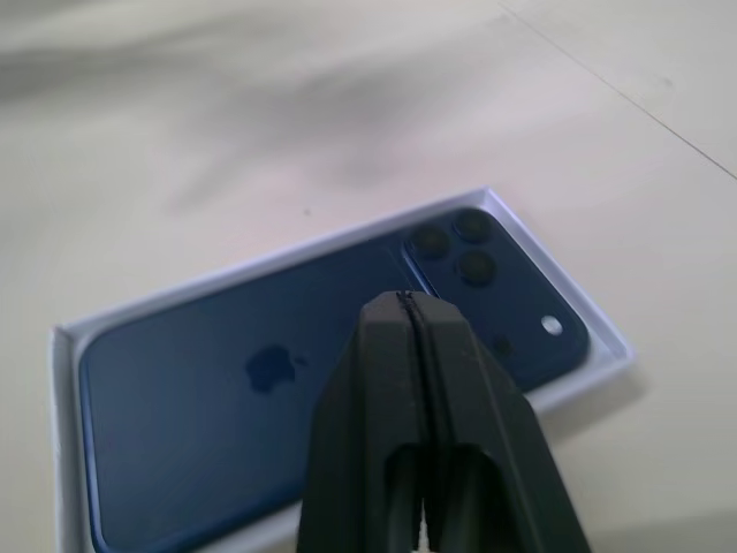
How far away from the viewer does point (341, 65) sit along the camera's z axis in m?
0.280

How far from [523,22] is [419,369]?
1.055 feet

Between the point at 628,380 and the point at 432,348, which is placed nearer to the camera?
the point at 432,348

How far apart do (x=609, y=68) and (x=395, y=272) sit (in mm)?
211

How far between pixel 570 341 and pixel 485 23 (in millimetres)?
253

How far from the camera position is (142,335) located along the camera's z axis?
0.463 feet

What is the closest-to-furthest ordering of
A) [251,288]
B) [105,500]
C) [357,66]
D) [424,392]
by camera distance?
[424,392], [105,500], [251,288], [357,66]

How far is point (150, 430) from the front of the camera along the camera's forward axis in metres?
0.122

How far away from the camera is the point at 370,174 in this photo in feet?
0.712

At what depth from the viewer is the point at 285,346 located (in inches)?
5.52

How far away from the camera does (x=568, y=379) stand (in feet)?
0.478

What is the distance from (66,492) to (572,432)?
141 mm

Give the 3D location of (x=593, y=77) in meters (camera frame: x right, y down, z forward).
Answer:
(0.135, -0.116, 0.265)

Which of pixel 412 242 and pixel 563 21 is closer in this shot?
pixel 412 242

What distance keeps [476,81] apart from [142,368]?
233mm

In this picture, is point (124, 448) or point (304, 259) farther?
point (304, 259)

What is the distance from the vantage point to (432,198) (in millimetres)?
202

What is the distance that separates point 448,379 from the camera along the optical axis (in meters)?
0.064

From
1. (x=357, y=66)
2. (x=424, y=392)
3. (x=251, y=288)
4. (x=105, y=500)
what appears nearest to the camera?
(x=424, y=392)

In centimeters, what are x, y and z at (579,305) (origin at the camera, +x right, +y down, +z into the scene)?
(7.7, 1.1, 16.2)

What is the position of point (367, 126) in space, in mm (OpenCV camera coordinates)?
(3, -79, 242)

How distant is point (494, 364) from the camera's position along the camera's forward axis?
71 mm

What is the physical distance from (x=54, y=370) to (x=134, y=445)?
46 mm
